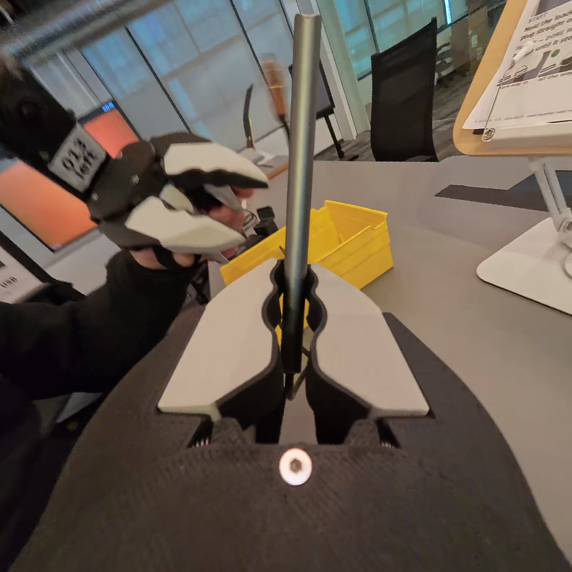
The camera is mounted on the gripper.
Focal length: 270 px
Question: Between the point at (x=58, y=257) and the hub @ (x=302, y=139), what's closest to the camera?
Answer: The hub @ (x=302, y=139)

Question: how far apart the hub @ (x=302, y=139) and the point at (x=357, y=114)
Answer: 571.0 cm

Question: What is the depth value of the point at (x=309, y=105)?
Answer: 9.7 cm

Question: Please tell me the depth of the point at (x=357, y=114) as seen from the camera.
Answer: 474.8 cm

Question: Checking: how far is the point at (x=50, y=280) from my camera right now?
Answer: 69.2 cm

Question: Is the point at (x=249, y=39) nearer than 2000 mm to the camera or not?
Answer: No

